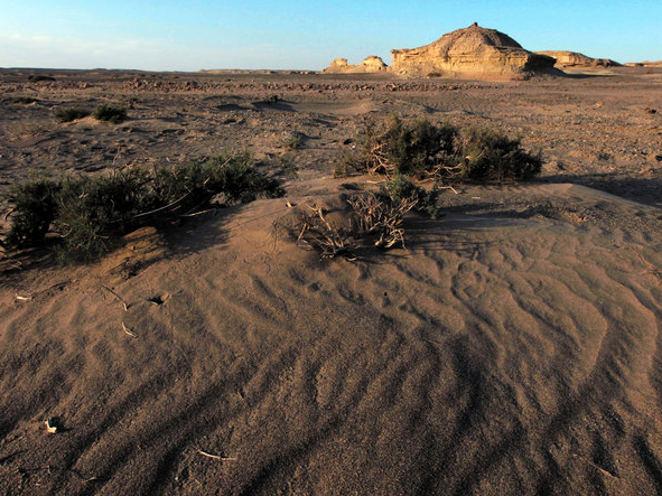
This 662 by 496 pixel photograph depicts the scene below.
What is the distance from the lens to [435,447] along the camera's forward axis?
2.20m

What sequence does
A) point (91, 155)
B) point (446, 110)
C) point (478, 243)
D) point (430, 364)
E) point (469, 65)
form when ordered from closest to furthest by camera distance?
point (430, 364)
point (478, 243)
point (91, 155)
point (446, 110)
point (469, 65)

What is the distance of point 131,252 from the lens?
3.66 m

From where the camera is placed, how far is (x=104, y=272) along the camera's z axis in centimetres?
350

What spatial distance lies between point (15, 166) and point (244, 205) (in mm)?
7001

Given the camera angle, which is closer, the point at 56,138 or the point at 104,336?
the point at 104,336

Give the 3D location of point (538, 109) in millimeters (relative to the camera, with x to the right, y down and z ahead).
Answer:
(7165, -4809, 17624)

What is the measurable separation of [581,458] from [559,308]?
1.13m

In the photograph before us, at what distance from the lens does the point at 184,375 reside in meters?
2.61

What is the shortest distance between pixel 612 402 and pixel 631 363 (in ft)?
1.19

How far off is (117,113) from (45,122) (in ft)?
5.60

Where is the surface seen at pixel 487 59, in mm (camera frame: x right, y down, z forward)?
(9704, -11632, 31372)

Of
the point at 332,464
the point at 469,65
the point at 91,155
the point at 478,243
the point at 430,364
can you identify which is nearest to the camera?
the point at 332,464

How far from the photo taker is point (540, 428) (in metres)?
2.30

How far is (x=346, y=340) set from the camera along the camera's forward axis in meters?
2.79

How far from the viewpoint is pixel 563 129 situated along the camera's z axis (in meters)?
12.5

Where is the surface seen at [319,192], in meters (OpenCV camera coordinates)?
(-0.08, -0.47, 4.30)

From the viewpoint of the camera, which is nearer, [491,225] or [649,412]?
[649,412]

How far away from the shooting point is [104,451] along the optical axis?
7.34 ft

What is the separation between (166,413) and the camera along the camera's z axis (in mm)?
2409

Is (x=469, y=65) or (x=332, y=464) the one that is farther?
(x=469, y=65)

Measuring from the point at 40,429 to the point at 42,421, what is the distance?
0.17 ft

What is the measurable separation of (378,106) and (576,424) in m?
16.6
